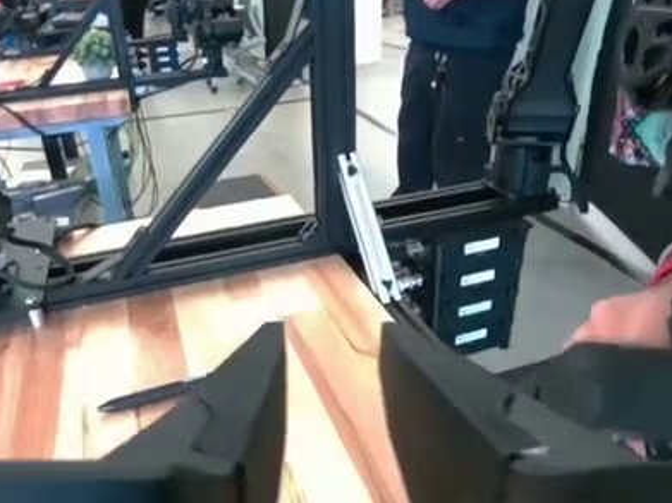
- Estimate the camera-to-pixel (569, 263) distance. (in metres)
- 2.29 m.
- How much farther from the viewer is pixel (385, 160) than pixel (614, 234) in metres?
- 1.01 m.
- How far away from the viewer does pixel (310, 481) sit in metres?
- 0.35 m.
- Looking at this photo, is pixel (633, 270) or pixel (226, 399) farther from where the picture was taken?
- Pixel (633, 270).
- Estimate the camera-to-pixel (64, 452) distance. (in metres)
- 0.37 m.
